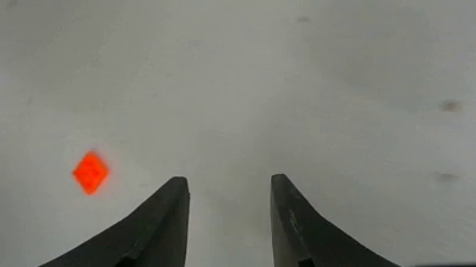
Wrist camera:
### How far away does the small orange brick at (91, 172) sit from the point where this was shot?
24.2 centimeters

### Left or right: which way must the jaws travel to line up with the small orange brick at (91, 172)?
left

